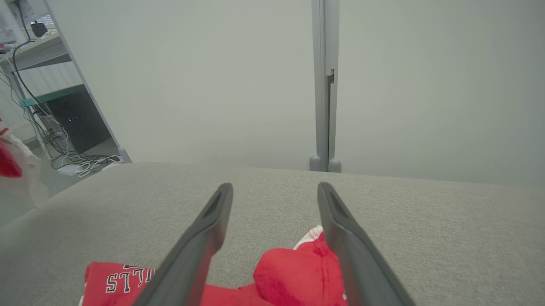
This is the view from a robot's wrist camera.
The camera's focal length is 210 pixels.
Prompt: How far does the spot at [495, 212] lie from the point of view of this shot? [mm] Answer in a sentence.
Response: The depth of the spot at [495, 212] is 257 millimeters.

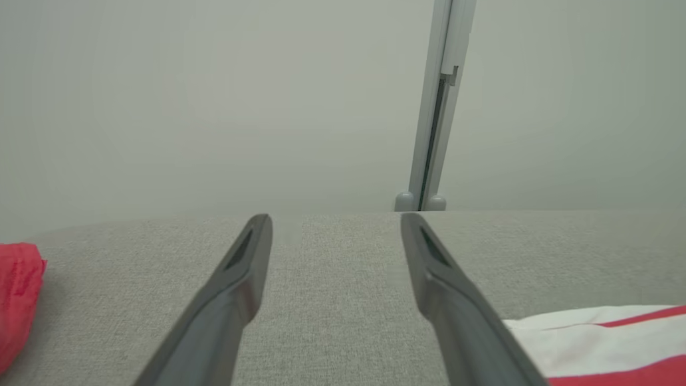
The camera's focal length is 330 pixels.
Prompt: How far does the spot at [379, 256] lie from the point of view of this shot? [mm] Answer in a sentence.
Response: The depth of the spot at [379, 256] is 306 millimeters.

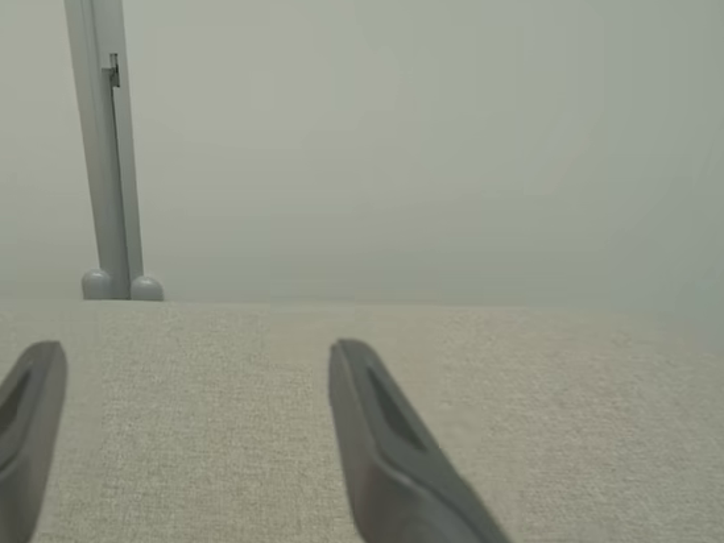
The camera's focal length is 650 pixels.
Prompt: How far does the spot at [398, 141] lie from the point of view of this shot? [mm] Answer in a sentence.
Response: The depth of the spot at [398, 141] is 726 millimeters.

